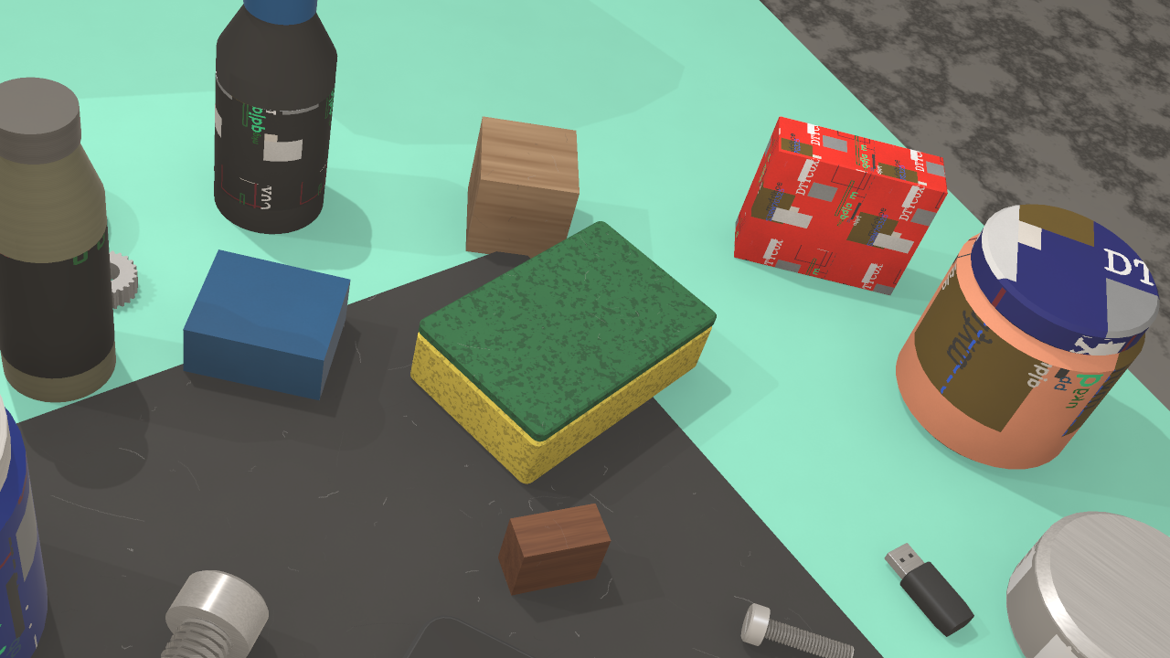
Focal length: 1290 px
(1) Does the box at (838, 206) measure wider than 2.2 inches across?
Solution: yep
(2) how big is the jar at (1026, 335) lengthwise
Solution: About 4.7 inches, I think.
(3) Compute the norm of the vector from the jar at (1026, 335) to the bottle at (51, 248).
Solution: ~15.2 inches
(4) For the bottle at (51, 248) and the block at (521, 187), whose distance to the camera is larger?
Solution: The block is more distant.
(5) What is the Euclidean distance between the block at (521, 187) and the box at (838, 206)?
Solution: roughly 6.2 inches
